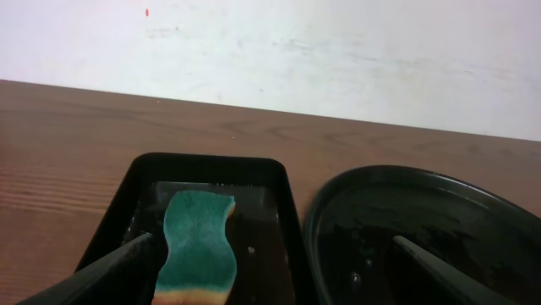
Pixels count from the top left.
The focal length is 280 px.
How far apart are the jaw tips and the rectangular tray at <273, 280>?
About 19.0 centimetres from the rectangular tray at <273, 280>.

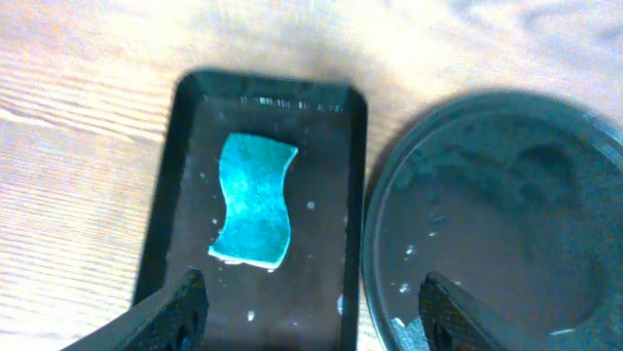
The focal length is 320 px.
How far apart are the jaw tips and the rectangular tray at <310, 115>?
About 26.7 centimetres from the rectangular tray at <310, 115>.

